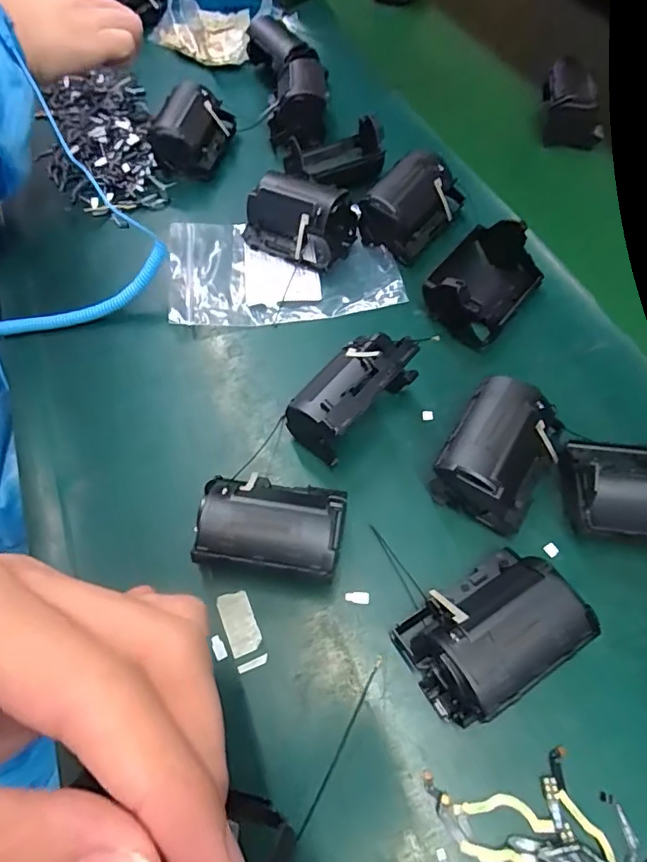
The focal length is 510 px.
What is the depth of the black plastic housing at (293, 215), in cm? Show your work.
Edges: (246, 205), (356, 239)
Physical size: about 8.0 cm
Size in the image = sqrt((356 - 246)^2 + (239 - 205)^2) = 115 px
Distance from the camera = focal length * physical size / size in the image = 510 * 8.0 / 115 = 35.5 cm
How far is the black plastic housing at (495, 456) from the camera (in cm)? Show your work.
Edges: (537, 388), (464, 514)
Physical size: about 7.4 cm
Size in the image = sqrt((537 - 464)^2 + (514 - 388)^2) = 146 px
Distance from the camera = focal length * physical size / size in the image = 510 * 7.4 / 146 = 25.8 cm
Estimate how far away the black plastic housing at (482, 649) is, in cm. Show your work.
Edges: (419, 688), (562, 576)
Physical size: about 7.8 cm
Size in the image = sqrt((562 - 419)^2 + (688 - 576)^2) = 182 px
Distance from the camera = focal length * physical size / size in the image = 510 * 7.8 / 182 = 21.9 cm
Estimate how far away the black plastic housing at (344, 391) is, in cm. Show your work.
Edges: (408, 337), (303, 447)
Physical size: about 8.3 cm
Size in the image = sqrt((408 - 303)^2 + (447 - 337)^2) = 152 px
Distance from the camera = focal length * physical size / size in the image = 510 * 8.3 / 152 = 27.8 cm
